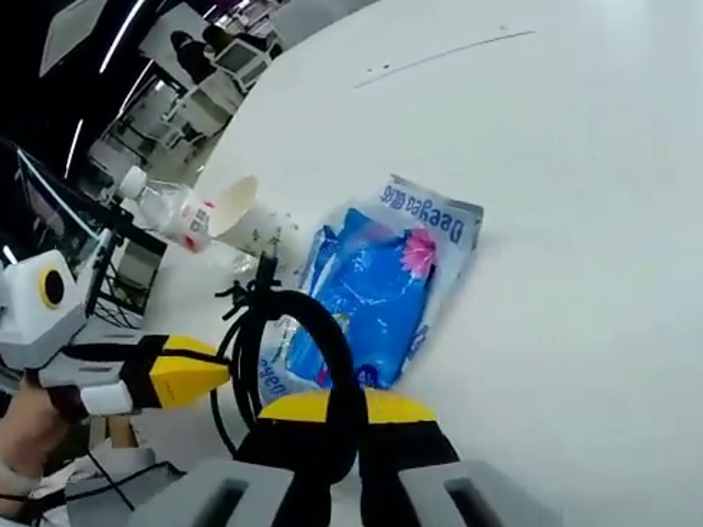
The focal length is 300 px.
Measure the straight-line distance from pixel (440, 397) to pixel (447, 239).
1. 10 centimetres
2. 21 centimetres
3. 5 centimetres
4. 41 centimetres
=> 1
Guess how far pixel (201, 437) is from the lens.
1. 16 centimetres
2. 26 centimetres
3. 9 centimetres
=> 2
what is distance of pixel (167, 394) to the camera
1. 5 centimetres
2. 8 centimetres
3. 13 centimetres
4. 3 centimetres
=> 3
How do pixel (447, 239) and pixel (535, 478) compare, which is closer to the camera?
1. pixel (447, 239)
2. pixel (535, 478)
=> 2
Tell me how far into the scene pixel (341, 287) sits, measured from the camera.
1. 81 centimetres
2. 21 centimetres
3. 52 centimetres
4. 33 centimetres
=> 2
